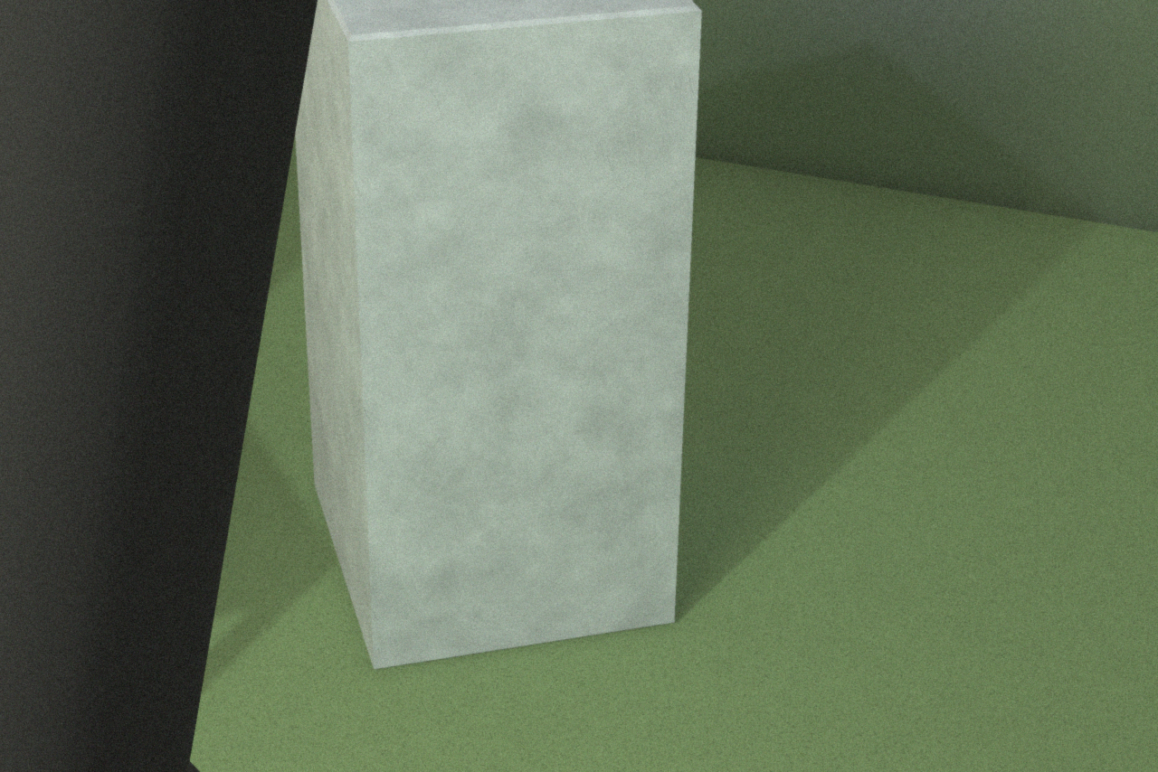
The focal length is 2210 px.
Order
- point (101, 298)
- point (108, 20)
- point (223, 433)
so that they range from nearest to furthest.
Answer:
1. point (108, 20)
2. point (101, 298)
3. point (223, 433)

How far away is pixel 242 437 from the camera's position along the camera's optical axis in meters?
0.430

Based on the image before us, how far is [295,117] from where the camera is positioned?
0.393 metres

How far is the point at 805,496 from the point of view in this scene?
8.161ft

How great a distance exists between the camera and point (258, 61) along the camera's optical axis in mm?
369

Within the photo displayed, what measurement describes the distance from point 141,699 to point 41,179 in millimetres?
117

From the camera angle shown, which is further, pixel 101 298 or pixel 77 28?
pixel 101 298

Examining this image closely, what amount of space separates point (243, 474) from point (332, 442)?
0.259 meters

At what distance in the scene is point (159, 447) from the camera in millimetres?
403

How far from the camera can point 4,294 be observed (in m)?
0.386

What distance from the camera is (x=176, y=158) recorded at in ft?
1.214

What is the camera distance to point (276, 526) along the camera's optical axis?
2.421 meters

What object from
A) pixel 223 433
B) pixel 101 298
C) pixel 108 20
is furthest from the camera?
pixel 223 433

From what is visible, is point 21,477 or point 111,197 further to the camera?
point 21,477

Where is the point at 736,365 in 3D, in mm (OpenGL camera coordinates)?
(196, 25, -2743)

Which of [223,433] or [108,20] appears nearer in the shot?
[108,20]

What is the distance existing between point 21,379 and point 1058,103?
2789 mm

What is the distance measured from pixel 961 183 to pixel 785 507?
0.867 metres

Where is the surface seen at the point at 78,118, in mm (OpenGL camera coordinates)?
(-83, 44, -364)

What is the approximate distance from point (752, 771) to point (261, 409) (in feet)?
2.783

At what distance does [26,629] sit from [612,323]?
5.452 feet

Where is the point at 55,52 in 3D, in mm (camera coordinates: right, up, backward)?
(-85, 54, -359)

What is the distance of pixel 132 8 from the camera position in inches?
13.92
